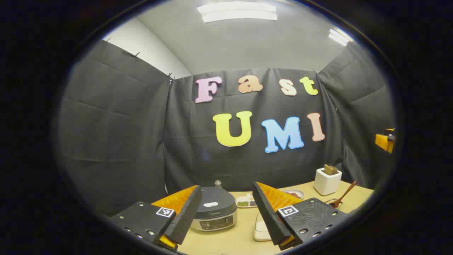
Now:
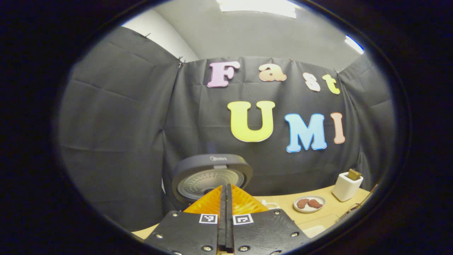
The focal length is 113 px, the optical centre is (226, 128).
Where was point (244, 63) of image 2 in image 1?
[225, 77]
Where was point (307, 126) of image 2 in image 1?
[283, 129]
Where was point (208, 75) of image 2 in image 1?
[196, 92]
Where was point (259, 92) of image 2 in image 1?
[239, 104]
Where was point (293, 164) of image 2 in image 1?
[273, 162]
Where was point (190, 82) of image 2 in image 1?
[180, 99]
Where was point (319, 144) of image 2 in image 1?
[296, 144]
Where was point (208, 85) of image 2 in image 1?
[196, 101]
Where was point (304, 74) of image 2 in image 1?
[280, 81]
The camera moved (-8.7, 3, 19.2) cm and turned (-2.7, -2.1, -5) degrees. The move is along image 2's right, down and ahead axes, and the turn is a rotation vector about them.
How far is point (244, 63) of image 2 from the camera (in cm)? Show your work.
Same point in image 1: (225, 77)
Lens distortion: too large to triangulate
Depth ~ 95.4 cm
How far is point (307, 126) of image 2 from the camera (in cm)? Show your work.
Same point in image 1: (283, 129)
Lens distortion: too large to triangulate
Depth ~ 73.5 cm
